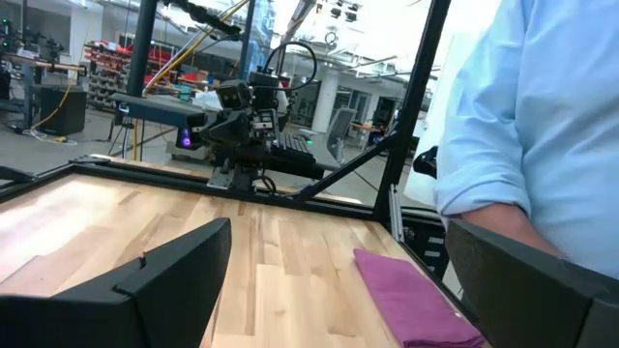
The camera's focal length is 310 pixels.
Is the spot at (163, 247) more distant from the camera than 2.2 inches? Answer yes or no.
Yes.
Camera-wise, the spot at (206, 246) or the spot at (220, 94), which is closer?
The spot at (206, 246).
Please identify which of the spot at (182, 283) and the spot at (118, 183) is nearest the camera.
The spot at (182, 283).
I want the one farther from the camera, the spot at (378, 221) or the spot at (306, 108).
The spot at (306, 108).
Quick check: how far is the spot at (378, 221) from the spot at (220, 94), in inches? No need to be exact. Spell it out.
Twenty inches.
